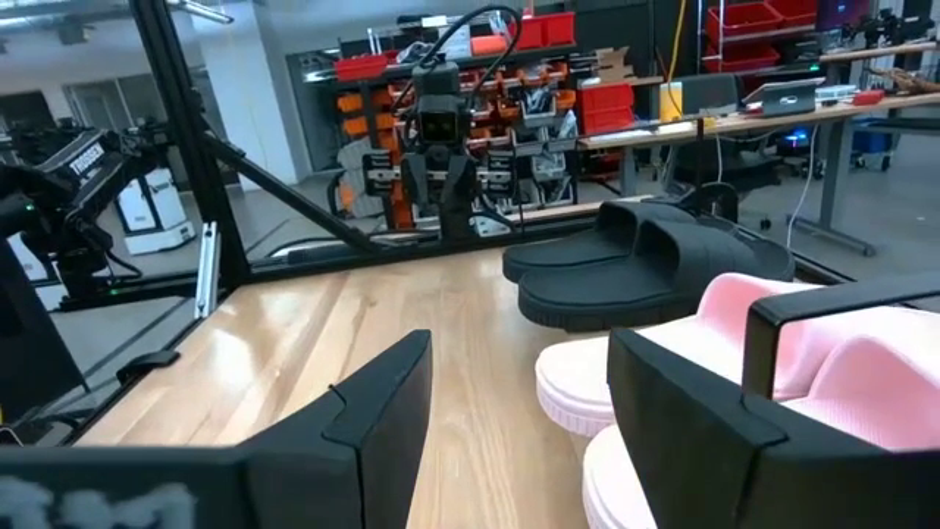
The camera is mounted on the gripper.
Operator: Nearest to the fingers out of the pink slide at (702, 337) and the black slide at (598, 244)?
[A] the pink slide
[B] the black slide
Robot: [A]
